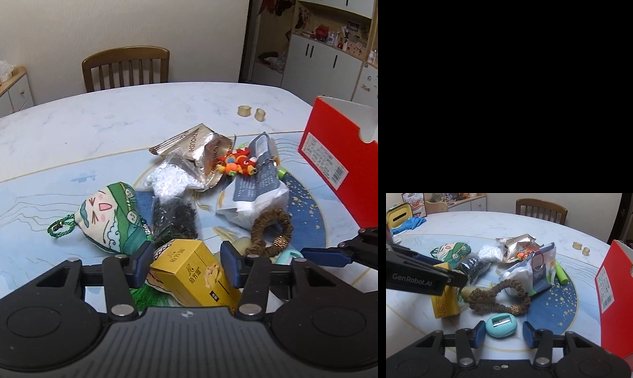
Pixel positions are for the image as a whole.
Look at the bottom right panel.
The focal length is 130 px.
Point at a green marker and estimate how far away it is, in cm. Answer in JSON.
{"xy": [561, 274], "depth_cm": 23.0}
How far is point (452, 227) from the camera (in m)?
0.421
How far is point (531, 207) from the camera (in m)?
0.960
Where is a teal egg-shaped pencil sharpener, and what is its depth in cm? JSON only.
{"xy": [501, 327], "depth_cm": 15.2}
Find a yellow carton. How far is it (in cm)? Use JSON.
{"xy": [445, 302], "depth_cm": 15.4}
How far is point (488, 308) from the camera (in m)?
0.179
